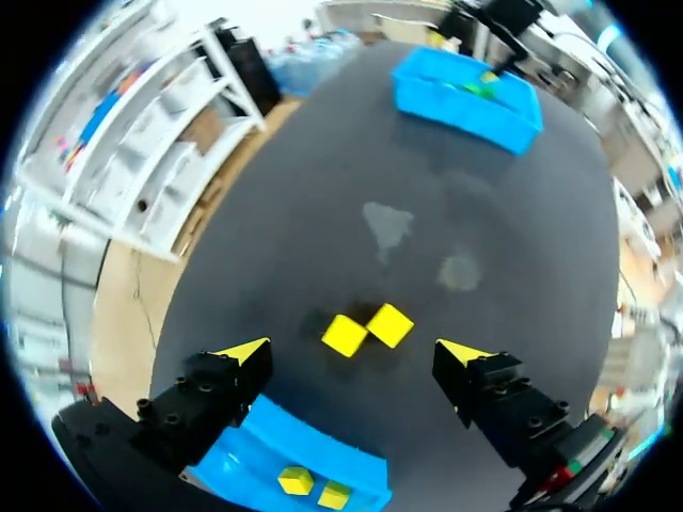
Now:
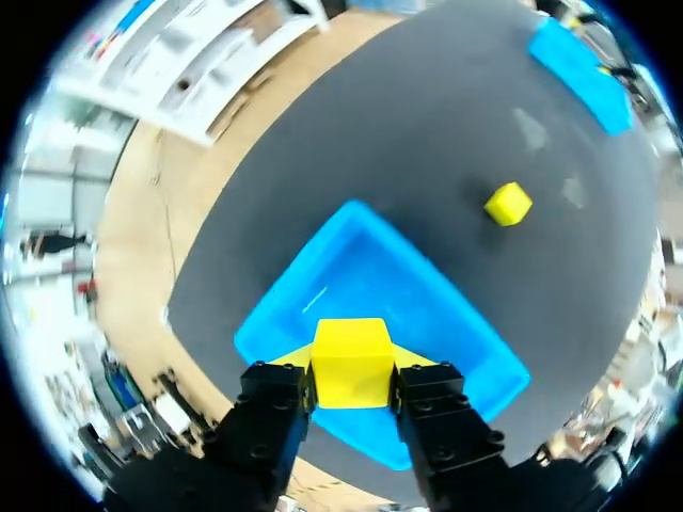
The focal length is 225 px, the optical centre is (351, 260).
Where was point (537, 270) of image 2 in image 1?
[414, 383]
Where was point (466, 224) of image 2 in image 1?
[316, 362]
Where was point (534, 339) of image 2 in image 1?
[437, 443]
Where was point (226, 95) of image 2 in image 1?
[183, 211]
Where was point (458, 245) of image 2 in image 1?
[312, 381]
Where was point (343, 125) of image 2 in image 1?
[214, 287]
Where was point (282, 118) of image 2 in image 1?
[180, 283]
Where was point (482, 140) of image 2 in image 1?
[324, 268]
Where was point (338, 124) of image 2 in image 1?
[211, 287]
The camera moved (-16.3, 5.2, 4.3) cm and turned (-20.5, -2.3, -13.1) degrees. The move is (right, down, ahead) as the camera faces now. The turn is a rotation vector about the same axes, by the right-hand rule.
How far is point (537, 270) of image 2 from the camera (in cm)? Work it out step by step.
Match in image 1: (414, 383)
Lens distortion: too large to triangulate
Depth ≈ 19.7 cm
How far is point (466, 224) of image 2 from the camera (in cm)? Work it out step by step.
Match in image 1: (316, 362)
Lens distortion: too large to triangulate
Depth ≈ 20.9 cm
